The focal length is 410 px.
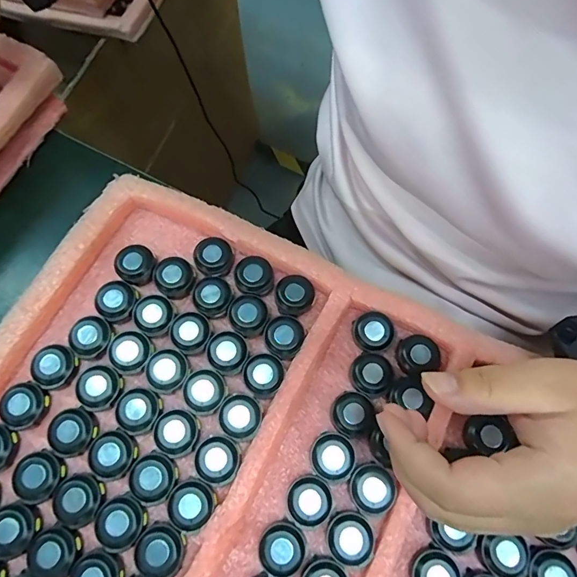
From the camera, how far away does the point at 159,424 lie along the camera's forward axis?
0.27 meters

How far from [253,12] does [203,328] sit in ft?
4.95

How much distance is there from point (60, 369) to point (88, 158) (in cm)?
20.6

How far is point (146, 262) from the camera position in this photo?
31.1 cm

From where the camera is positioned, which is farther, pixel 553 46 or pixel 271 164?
pixel 271 164

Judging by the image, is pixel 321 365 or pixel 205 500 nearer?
pixel 205 500

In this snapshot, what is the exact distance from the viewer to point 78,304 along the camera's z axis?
1.024ft

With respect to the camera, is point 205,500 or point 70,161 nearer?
point 205,500

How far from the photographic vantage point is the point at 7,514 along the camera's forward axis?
255mm

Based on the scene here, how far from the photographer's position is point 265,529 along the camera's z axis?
26.3 cm

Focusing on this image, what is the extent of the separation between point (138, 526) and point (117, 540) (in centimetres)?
1.4

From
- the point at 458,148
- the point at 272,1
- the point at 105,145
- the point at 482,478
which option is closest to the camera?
the point at 482,478

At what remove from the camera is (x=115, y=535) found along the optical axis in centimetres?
25.0

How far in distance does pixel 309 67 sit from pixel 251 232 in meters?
1.43

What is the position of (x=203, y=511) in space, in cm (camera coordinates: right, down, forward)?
(-5.3, 13.9, 25.6)

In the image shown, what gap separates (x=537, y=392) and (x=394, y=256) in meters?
0.18

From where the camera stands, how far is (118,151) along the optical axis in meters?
0.64

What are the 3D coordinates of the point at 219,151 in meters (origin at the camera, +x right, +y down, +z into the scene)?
(-0.160, -0.321, 0.976)

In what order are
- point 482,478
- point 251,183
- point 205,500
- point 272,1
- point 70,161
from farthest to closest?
point 272,1, point 251,183, point 70,161, point 205,500, point 482,478

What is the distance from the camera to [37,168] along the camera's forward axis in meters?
0.37

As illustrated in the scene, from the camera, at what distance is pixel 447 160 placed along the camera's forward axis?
8.58 inches

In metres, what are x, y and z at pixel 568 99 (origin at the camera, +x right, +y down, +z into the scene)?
(0.121, -0.082, 0.179)

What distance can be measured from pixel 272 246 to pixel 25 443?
0.22 meters
